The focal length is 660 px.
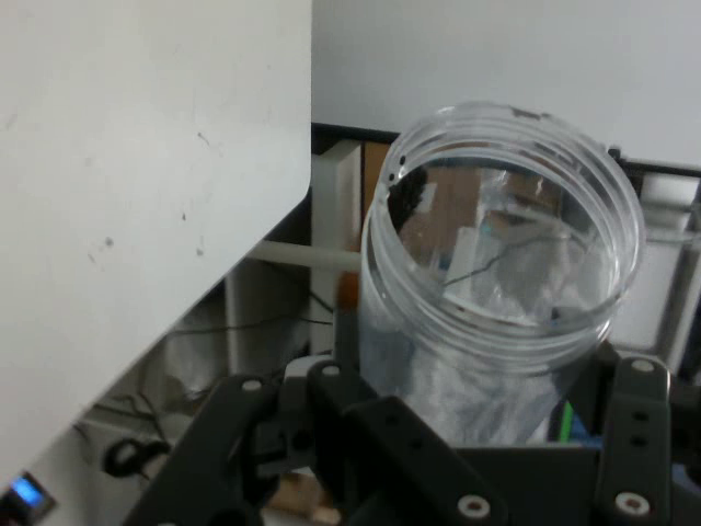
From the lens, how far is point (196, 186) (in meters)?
0.57

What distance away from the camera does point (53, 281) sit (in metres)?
0.42

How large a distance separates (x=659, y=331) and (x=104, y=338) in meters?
3.83

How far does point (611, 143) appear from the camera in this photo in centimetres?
106.8

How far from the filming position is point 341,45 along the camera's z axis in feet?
3.74

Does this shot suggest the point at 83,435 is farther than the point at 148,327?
Yes

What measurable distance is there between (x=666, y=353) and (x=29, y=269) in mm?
3746

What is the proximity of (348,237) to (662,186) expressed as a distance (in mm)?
2511

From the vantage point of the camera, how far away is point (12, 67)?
36.4 cm

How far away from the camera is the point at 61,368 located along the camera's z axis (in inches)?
17.37

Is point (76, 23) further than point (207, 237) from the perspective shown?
No

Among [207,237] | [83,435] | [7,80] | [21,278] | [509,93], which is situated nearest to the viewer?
[7,80]

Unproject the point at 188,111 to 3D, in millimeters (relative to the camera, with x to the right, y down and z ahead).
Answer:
(-132, -123, 541)

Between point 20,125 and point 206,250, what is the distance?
24.8cm

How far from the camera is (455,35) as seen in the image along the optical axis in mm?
1064

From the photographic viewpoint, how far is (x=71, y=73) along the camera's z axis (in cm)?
40.8

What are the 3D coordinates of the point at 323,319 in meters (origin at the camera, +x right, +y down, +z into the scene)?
(-0.058, 0.119, 1.374)
